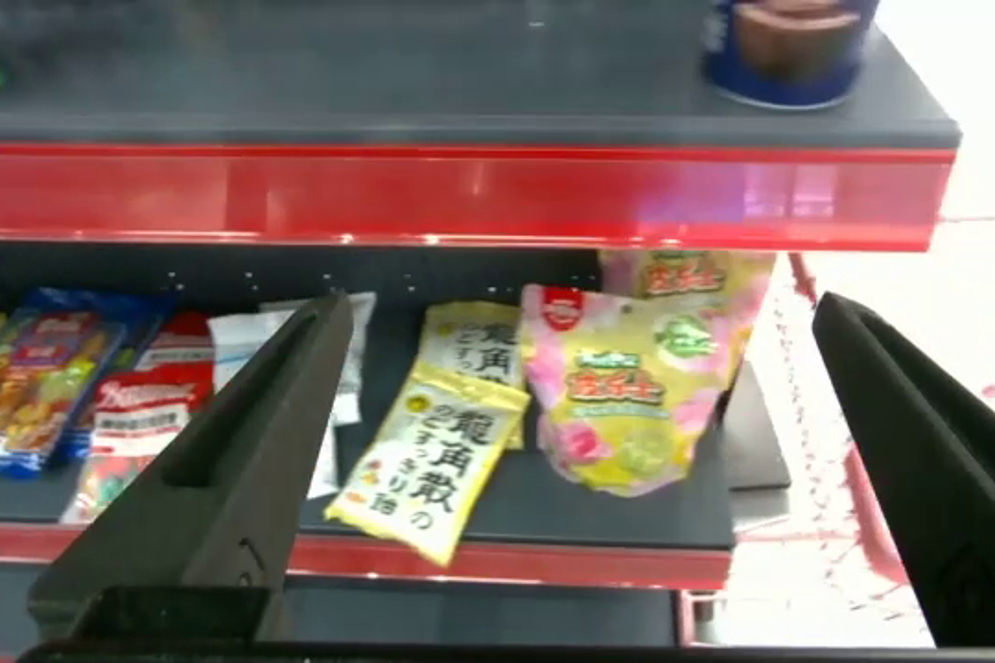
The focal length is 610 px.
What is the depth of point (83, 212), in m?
0.31
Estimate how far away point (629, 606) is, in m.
0.88
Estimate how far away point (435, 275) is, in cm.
72.1
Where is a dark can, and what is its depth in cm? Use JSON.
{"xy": [784, 45], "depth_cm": 24.5}
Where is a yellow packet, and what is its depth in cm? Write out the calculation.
Pixel: (419, 476)
Endpoints: (386, 537), (467, 378)
Apparent size = √((467 − 386)² + (537 − 378)²) = 178 px
True size ≈ 18.3 cm
Distance from the camera = focal length × true size / apparent size = 610 × 18.3 / 178 = 62.7 cm
